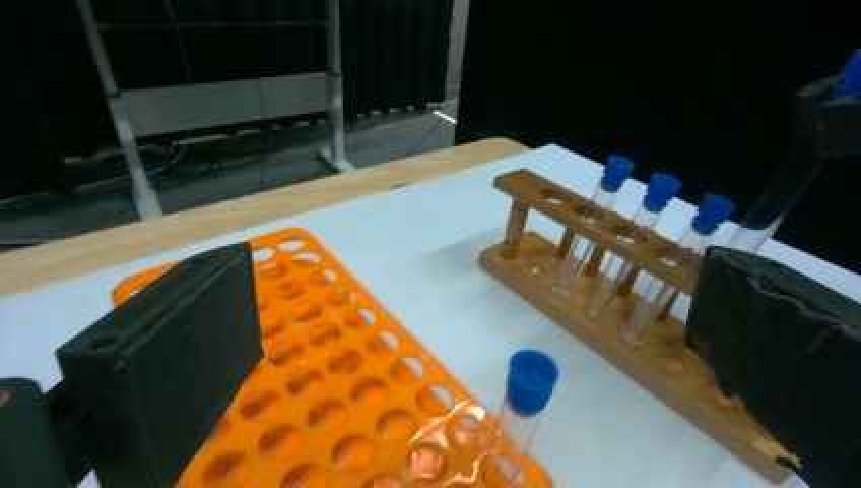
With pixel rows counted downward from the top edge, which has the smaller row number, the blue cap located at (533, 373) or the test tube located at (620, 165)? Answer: The test tube
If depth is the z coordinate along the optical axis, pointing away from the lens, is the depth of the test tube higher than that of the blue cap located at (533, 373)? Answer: Yes
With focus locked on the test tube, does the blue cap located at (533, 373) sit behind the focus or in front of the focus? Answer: In front of the focus
